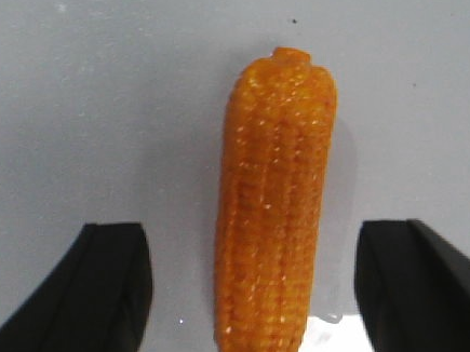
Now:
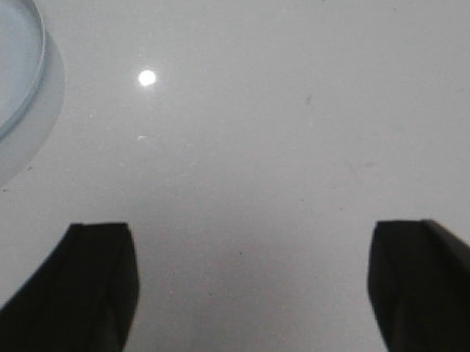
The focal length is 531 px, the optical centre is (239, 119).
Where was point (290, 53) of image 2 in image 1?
hidden
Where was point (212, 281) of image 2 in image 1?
out of view
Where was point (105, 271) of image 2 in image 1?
on the gripper
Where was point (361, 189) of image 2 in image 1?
out of view
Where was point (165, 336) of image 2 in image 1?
out of view
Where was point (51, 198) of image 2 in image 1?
out of view
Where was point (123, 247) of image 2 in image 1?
on the gripper
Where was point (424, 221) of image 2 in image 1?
on the gripper
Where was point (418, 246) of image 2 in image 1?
on the gripper
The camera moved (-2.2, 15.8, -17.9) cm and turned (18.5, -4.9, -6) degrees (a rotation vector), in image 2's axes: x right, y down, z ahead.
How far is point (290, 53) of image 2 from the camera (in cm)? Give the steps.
Match in image 1: hidden, so can't triangulate
Depth by eye ≈ 40.2 cm
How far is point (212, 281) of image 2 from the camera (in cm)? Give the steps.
Match in image 1: out of view, so can't triangulate
Depth by eye ≈ 33.0 cm
